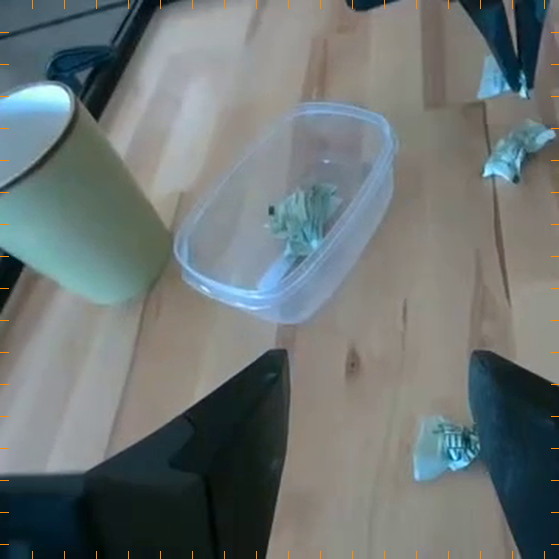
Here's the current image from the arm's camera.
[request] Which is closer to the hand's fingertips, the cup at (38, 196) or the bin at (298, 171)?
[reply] cup
